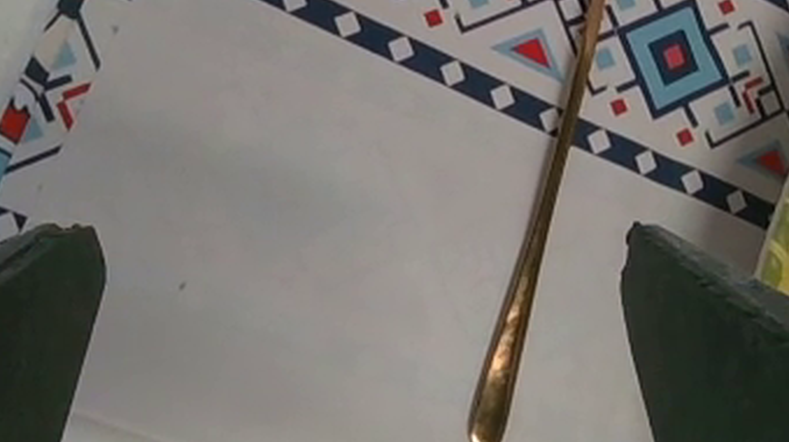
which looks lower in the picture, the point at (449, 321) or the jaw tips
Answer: The point at (449, 321) is lower in the picture.
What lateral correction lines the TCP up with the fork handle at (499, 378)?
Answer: The side-to-side move that centers the gripper on the fork handle at (499, 378) is 45 millimeters right.
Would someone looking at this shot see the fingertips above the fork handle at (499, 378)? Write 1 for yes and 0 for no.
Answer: 1.
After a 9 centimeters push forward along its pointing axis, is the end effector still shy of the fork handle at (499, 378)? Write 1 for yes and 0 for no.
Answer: 0
